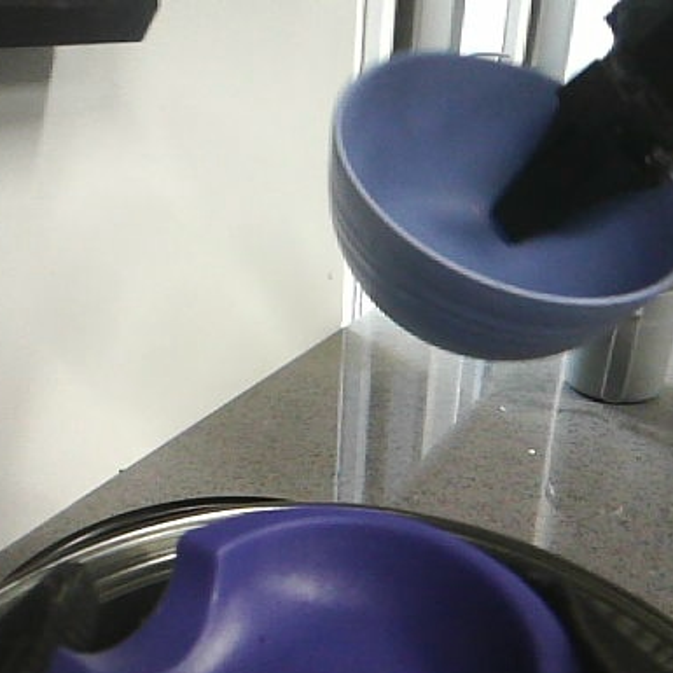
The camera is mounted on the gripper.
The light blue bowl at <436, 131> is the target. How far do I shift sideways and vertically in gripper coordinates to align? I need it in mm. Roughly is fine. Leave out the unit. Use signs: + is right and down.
(62, -42)
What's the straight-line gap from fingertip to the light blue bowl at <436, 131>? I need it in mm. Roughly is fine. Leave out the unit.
318
